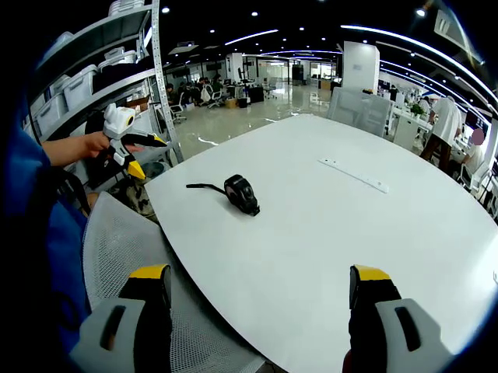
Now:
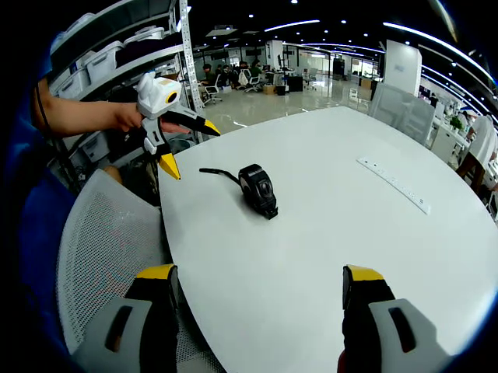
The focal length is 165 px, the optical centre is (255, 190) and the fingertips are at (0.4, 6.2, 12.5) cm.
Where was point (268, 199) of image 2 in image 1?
[251, 200]
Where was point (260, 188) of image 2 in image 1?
[244, 192]
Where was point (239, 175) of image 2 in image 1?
[224, 184]
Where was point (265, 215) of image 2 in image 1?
[250, 213]
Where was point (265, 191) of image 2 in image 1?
[248, 194]
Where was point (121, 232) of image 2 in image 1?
[134, 243]
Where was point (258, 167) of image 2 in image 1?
[240, 176]
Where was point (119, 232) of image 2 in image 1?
[132, 243]
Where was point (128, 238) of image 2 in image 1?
[140, 248]
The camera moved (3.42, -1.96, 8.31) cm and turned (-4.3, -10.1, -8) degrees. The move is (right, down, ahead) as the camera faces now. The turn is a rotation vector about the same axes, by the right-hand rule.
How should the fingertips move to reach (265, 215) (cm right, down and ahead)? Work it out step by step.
In image 1: (250, 213)
Lens distortion: small
With the camera's turn undone = (250, 213) rotated by (4.3, 10.1, 8) degrees = (277, 202)
Parallax in y = 202 - 215 = -13 px
Pixels from centre = 202 - 190 = 12 px
Depth = (focal length * move down - pixels from centre * move ahead) / parallax = (165 * (-1.96) - 12 * 8.31) / (-13) = (-323.4 - 99.72) / (-13) = -423.12 / (-13) = 32.5 cm
Right of the camera ≈ 2.1 cm
Down from the camera ≈ 5.0 cm
Offset = (right, down, depth) - fingertips = (2.1, 5.0, 32.5) - (0.4, 6.2, 12.5) = (1.7, -1.2, 20.0) cm
Would closing now pinch that exact spot? no
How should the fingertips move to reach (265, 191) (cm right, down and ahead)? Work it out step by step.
In image 1: (248, 194)
Lens distortion: too large to triangulate
Estimated depth ≈ 31.4 cm
Right of the camera = (x - centre x) * depth / focal length = (265 - 255) * 31.4 / 165 = 1.9 cm
Down from the camera = (y - centre y) * depth / focal length = (191 - 190) * 31.4 / 165 = 0.2 cm
Offset = (right, down, depth) - fingertips = (1.9, 0.2, 31.4) - (0.4, 6.2, 12.5) = (1.5, -6.0, 18.9) cm
Would closing now pinch that exact spot? no
